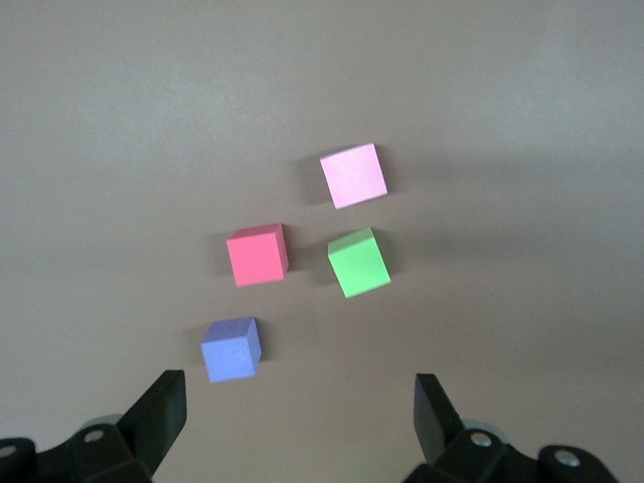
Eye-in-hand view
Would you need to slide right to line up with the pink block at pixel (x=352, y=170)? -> yes
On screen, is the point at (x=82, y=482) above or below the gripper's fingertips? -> below
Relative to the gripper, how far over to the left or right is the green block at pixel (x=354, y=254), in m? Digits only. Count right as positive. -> +0.045
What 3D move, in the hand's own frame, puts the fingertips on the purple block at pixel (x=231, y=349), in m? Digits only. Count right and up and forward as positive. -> [-0.112, -0.103, +0.336]
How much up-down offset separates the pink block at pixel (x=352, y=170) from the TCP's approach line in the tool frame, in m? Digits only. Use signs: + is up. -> +0.123
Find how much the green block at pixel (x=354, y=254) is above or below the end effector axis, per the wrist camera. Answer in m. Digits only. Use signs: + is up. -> +0.025
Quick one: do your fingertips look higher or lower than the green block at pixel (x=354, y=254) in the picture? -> lower
